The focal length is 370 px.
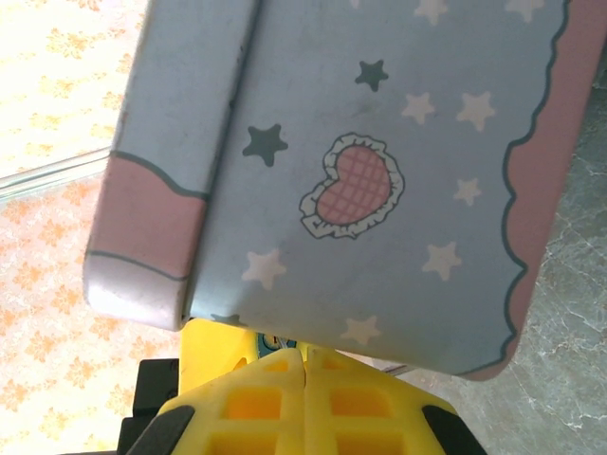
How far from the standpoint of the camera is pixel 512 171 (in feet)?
0.21

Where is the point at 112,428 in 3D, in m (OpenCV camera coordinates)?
(-0.358, 0.376, 0.674)

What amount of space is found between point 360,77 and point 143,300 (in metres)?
0.05

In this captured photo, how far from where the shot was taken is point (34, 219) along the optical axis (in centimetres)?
75.0

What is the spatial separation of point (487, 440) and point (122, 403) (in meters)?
0.66

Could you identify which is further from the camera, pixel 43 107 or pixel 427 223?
pixel 43 107

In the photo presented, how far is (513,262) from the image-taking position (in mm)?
62

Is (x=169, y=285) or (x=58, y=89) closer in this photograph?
(x=169, y=285)

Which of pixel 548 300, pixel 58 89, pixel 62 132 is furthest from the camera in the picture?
pixel 62 132

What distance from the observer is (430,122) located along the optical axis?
6.3 centimetres

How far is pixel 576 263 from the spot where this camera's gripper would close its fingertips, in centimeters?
10.2

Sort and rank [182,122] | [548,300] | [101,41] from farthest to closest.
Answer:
[101,41]
[548,300]
[182,122]

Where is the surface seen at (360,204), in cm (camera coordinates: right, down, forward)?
(0.9, -0.3, 6.2)

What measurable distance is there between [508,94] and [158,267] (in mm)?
66

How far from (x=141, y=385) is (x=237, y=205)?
14.4 centimetres

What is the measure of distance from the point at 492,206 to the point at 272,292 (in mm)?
41

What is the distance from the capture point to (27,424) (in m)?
0.67

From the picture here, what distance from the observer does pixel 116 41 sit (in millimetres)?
526

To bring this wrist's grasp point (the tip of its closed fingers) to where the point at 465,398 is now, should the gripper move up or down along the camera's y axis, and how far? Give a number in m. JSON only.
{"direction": "down", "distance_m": 0.093}

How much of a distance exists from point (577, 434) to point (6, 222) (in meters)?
0.94

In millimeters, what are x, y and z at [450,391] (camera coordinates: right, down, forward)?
(115, 134, 296)

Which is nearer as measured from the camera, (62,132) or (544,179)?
(544,179)

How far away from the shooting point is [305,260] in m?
0.06

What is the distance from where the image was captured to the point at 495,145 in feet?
0.21

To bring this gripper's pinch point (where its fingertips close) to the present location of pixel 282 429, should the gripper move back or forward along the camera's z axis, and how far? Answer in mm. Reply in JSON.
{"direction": "back", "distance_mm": 36}

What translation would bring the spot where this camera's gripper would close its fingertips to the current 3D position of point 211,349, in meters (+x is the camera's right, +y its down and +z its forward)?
(-0.031, 0.005, 0.024)

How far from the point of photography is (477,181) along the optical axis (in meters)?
0.06
